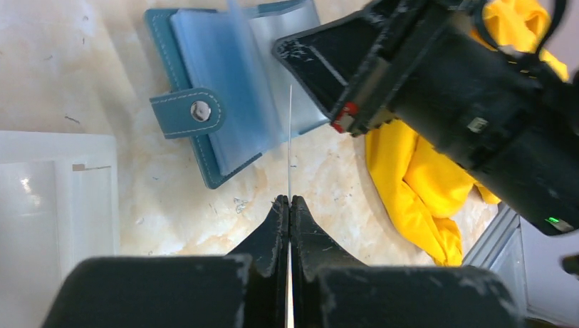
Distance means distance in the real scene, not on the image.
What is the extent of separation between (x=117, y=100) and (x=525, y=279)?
0.814 m

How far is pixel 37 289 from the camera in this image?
6.37 inches

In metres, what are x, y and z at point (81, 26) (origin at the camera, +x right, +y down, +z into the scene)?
(-0.114, -0.076, 0.167)

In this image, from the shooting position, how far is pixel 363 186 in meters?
0.318

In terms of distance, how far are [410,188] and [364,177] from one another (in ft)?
0.164

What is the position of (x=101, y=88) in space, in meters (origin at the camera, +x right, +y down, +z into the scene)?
(-0.107, -0.043, 0.174)

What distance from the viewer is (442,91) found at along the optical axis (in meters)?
0.154

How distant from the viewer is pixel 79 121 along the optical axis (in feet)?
0.555

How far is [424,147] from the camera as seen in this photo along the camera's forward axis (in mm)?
292

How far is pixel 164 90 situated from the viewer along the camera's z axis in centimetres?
19.5

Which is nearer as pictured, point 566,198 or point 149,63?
point 566,198

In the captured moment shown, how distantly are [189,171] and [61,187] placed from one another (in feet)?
0.233

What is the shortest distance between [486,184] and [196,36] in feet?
0.611

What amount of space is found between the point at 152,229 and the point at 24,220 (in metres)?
0.063

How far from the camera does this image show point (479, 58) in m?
0.149

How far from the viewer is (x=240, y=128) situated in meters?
0.213

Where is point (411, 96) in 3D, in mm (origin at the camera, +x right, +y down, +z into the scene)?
(65, -36, 164)

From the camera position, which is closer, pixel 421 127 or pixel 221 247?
pixel 421 127

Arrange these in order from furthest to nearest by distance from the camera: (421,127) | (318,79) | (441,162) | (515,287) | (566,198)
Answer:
1. (515,287)
2. (441,162)
3. (318,79)
4. (421,127)
5. (566,198)

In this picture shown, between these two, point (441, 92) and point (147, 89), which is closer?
point (441, 92)

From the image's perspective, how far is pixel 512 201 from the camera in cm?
15.4

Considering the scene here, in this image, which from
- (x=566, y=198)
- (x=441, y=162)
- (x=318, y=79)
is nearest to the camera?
(x=566, y=198)

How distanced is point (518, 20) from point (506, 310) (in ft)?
1.076
